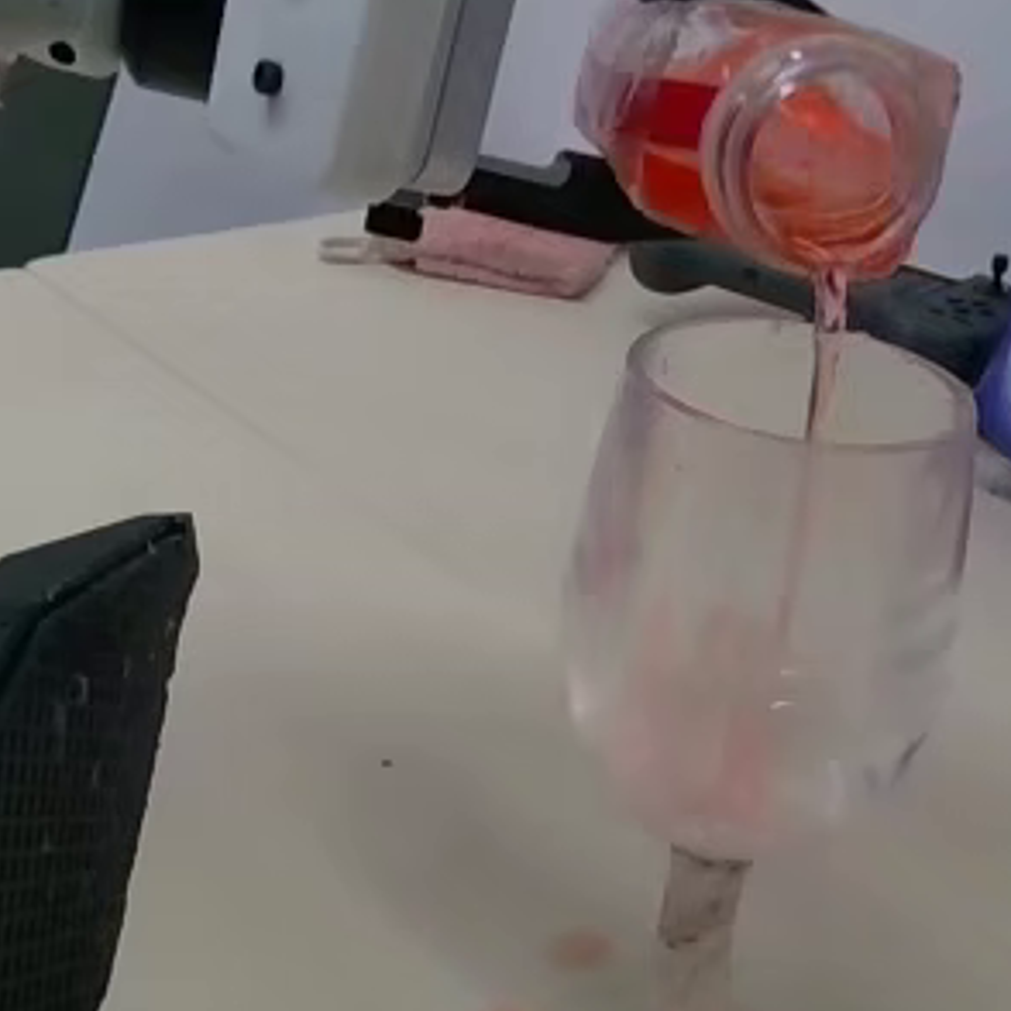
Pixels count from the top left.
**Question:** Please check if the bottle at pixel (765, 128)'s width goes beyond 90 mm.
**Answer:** no

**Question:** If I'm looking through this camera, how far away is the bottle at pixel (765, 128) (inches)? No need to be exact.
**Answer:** Around 9 in.

